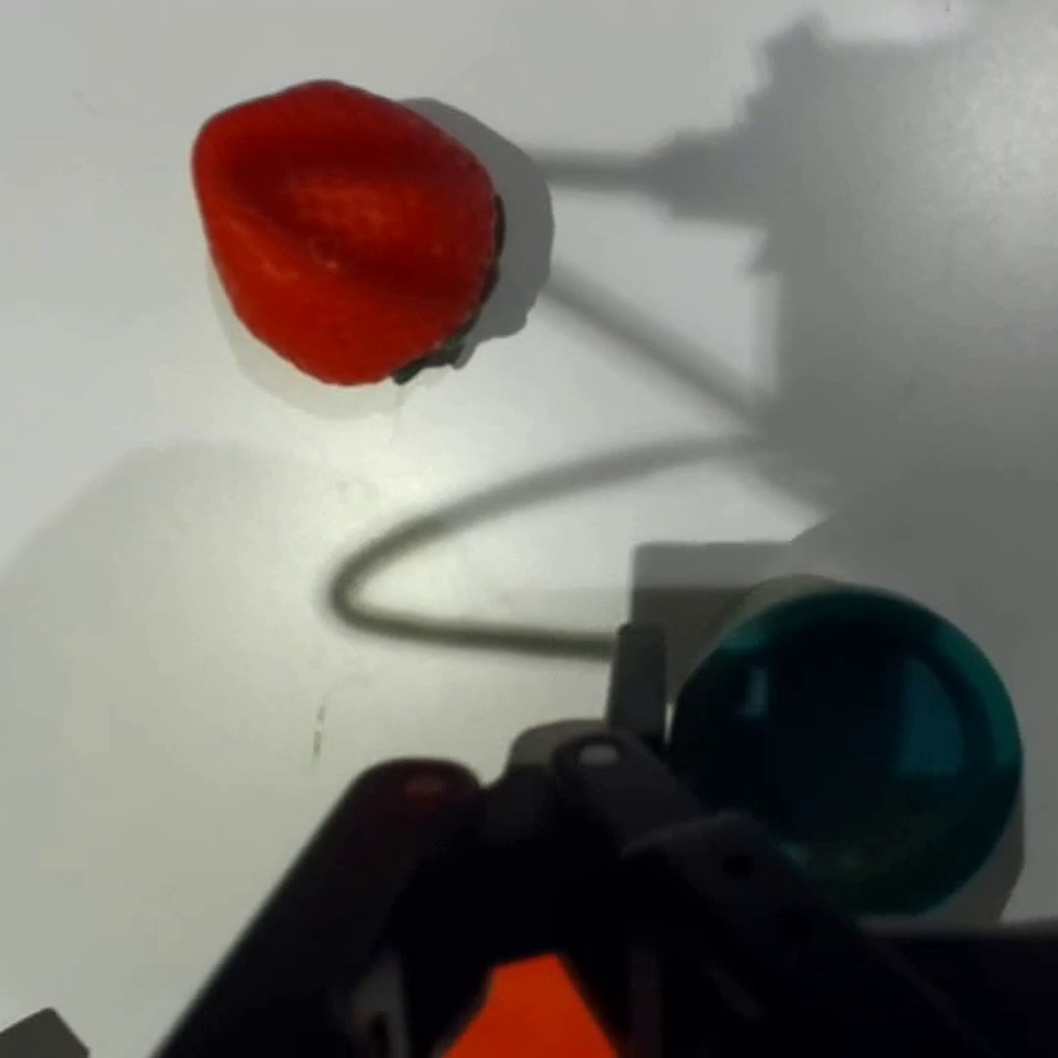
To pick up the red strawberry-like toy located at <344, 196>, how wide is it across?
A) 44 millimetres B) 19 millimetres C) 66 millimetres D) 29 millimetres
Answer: A)
